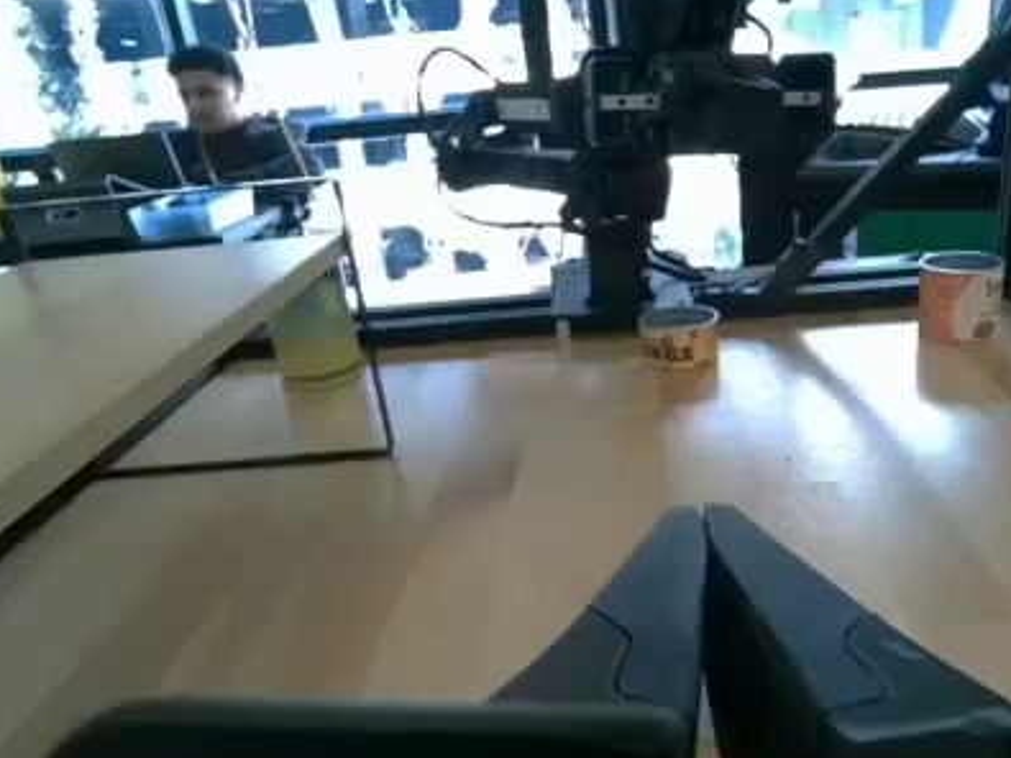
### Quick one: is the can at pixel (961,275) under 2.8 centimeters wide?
No

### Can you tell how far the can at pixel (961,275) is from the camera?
Maybe 63.7 centimeters.

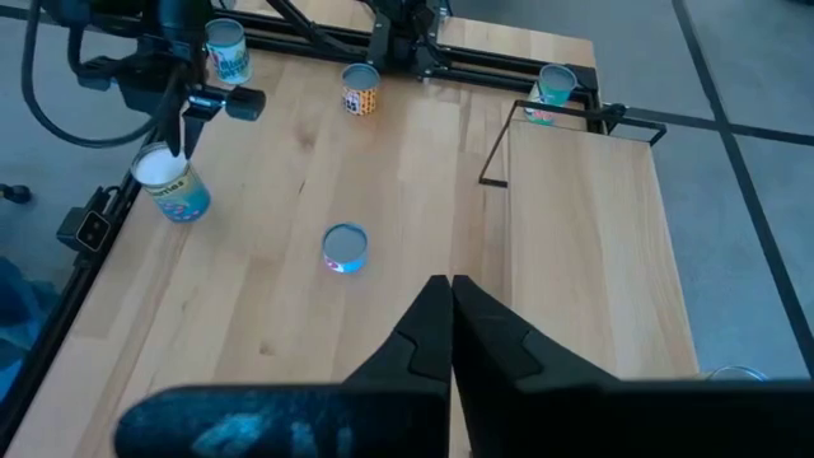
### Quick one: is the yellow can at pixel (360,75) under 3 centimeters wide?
No

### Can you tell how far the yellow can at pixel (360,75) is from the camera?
Maybe 69.0 centimeters.

